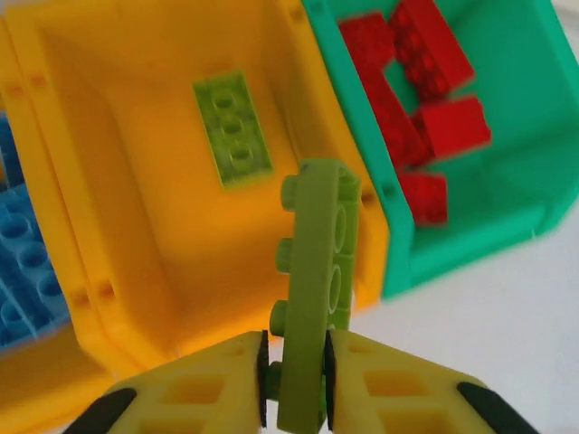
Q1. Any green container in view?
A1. Yes.

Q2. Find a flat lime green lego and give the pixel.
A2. (313, 298)

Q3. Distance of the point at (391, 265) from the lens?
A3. 0.171 metres.

